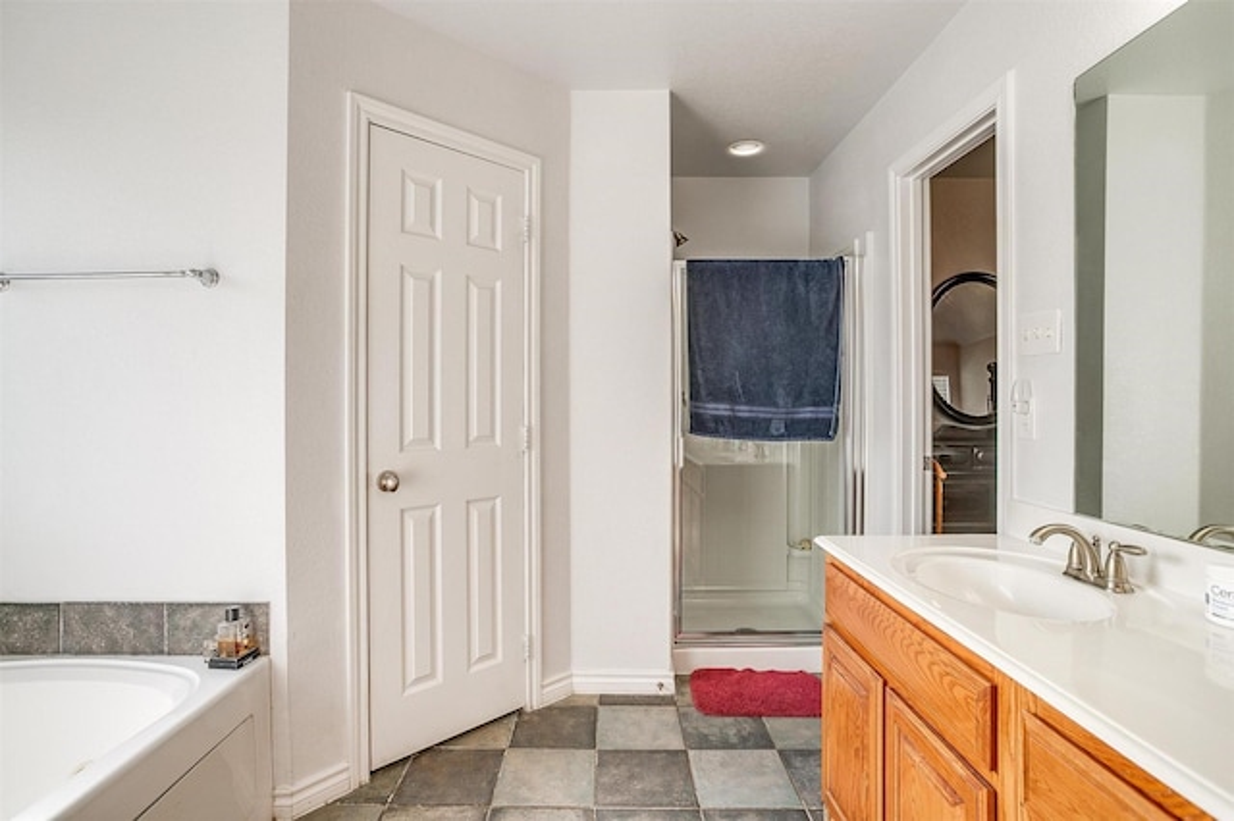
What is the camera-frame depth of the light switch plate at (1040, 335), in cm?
149.3
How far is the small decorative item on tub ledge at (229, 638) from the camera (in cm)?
161.4
